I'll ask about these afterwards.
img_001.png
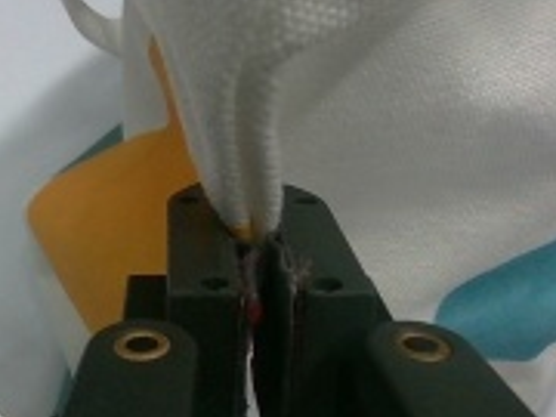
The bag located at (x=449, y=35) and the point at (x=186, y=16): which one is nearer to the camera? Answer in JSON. {"answer": "point at (x=186, y=16)"}
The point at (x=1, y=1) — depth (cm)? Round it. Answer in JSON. {"answer_cm": 40}
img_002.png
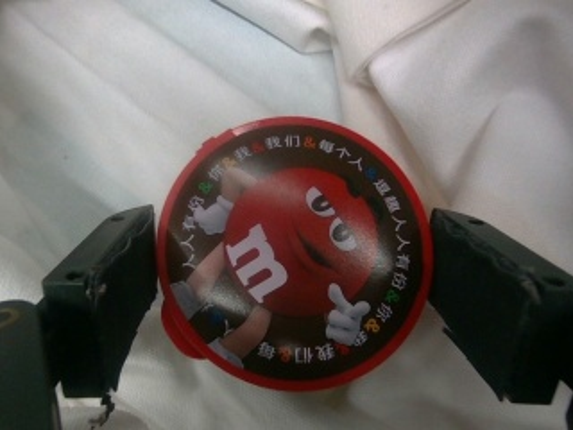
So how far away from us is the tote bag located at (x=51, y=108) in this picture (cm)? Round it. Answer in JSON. {"answer_cm": 17}
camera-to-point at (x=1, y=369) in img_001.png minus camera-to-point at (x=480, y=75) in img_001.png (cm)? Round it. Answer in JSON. {"answer_cm": 9}
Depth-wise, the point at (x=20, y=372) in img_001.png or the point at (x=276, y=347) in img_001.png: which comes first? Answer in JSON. {"answer": "point at (x=276, y=347) in img_001.png"}
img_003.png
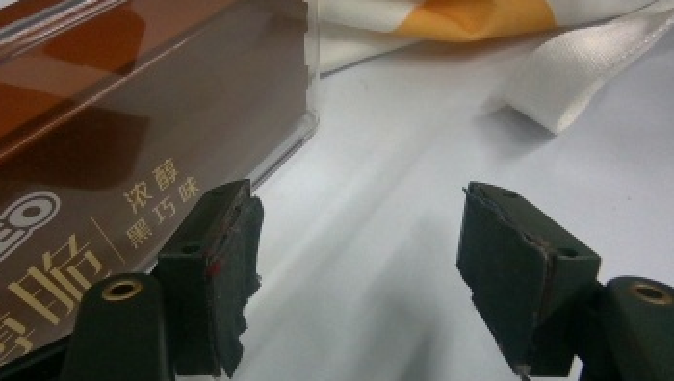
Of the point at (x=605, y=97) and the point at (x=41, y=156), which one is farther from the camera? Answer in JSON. {"answer": "point at (x=605, y=97)"}
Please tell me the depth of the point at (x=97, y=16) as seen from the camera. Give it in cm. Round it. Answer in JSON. {"answer_cm": 8}
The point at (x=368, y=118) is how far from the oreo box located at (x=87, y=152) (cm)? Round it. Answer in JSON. {"answer_cm": 11}
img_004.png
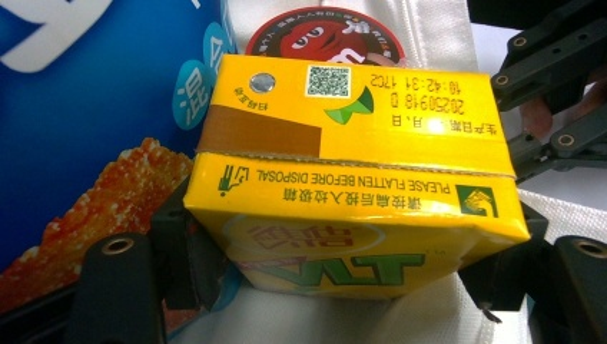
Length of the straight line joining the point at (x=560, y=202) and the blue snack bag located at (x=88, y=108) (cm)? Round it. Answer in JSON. {"answer_cm": 13}
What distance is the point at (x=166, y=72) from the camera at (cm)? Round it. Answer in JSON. {"answer_cm": 7}
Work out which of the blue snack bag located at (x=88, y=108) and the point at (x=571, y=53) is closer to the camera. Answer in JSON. {"answer": "blue snack bag located at (x=88, y=108)"}
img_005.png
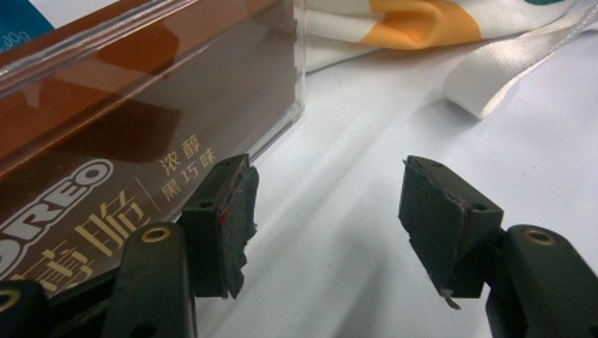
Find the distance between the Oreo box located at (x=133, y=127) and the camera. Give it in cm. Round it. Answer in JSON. {"answer_cm": 9}
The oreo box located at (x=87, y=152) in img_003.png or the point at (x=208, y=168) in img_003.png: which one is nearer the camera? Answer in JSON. {"answer": "oreo box located at (x=87, y=152) in img_003.png"}
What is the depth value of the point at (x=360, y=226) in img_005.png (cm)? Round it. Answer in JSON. {"answer_cm": 12}
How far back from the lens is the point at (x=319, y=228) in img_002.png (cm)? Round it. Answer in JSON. {"answer_cm": 9}
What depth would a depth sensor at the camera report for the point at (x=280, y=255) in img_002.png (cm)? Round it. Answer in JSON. {"answer_cm": 9}
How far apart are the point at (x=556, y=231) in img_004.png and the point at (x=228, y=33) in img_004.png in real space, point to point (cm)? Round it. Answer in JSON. {"answer_cm": 12}
